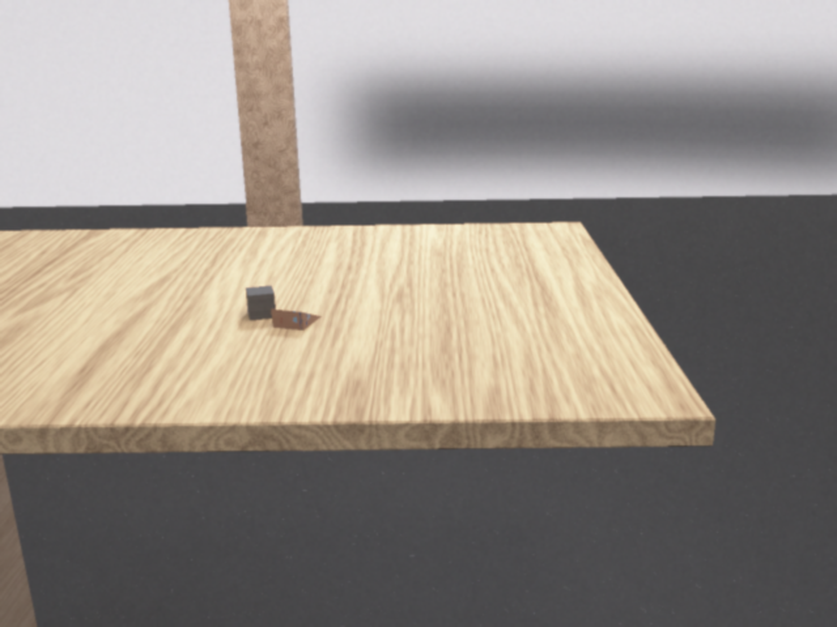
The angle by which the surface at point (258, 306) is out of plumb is 0 deg.
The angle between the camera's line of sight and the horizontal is 20 deg.
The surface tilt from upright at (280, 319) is 0 deg.
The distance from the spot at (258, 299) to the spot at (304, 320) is 7.0 cm.
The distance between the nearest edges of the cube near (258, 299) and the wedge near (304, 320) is 1.0 cm.
